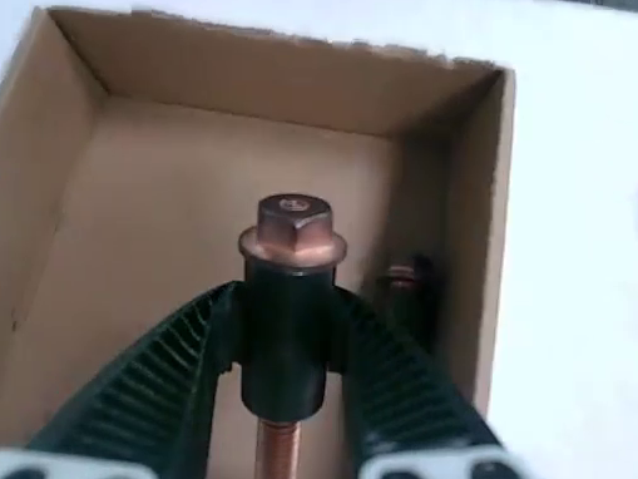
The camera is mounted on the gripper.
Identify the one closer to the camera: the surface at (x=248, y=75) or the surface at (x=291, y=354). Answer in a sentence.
In this photo, of the surface at (x=248, y=75) and the surface at (x=291, y=354), the one closer to the camera is the surface at (x=291, y=354).
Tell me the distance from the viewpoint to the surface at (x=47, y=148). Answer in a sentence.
The distance from the camera to the surface at (x=47, y=148) is 19 centimetres.
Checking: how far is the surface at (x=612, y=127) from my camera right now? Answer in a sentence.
The camera sees the surface at (x=612, y=127) at a depth of 21 centimetres.
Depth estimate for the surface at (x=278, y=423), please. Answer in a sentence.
The range from the camera to the surface at (x=278, y=423) is 13 centimetres.
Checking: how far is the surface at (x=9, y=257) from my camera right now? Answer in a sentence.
In camera coordinates, the surface at (x=9, y=257) has a depth of 18 centimetres.
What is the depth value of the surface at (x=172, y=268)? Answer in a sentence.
Along the camera's viewing axis, the surface at (x=172, y=268) is 20 centimetres out.
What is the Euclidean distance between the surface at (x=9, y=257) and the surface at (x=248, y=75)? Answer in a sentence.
Between the surface at (x=9, y=257) and the surface at (x=248, y=75), the distance is 10 centimetres.
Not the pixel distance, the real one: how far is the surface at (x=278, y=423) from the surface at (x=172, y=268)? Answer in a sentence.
Taking depth into account, the surface at (x=278, y=423) and the surface at (x=172, y=268) are 8 centimetres apart.
